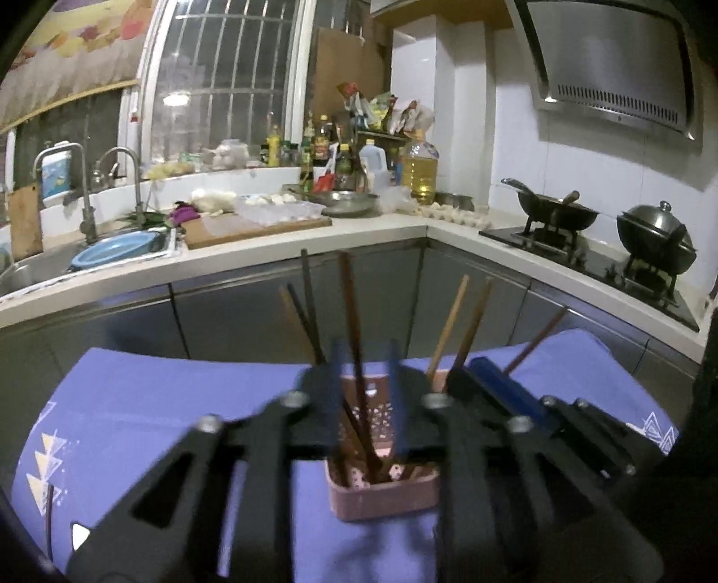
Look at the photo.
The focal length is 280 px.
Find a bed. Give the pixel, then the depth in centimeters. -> I can't tell, because I don't see any bed.
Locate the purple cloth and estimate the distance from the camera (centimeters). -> (148, 404), 26.6 cm
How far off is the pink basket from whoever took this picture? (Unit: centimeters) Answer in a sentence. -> Judging by eye, the pink basket is 15.6 cm from the camera.
